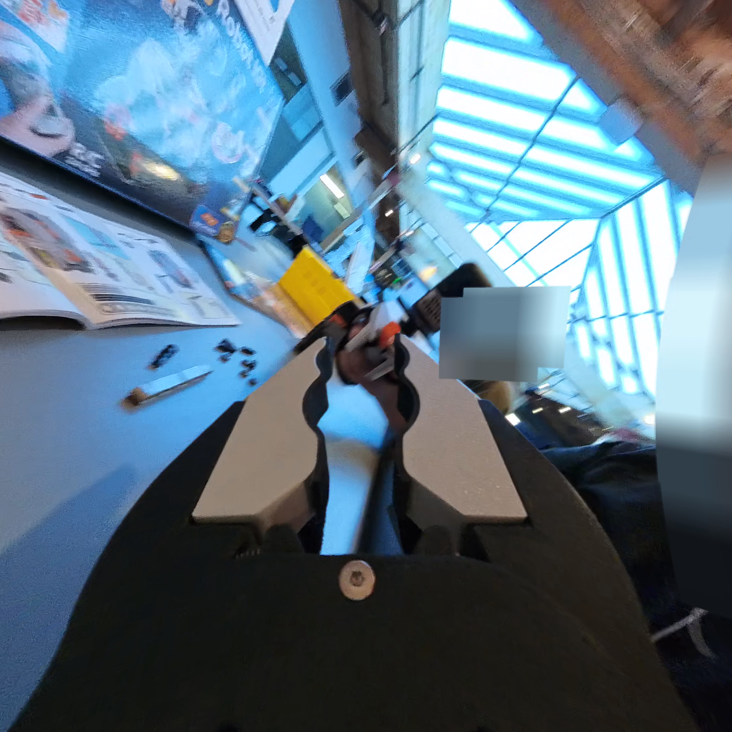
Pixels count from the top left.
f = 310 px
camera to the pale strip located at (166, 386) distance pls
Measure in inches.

Roughly 7.2 in from the viewpoint.

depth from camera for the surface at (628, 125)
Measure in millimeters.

Estimated at 2007 mm.

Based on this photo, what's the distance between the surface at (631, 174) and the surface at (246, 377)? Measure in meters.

I get 6.124 m.

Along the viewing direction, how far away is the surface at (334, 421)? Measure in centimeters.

Close to 37.6 cm.

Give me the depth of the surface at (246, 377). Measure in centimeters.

28.1 cm.

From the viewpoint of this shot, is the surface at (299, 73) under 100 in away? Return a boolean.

False

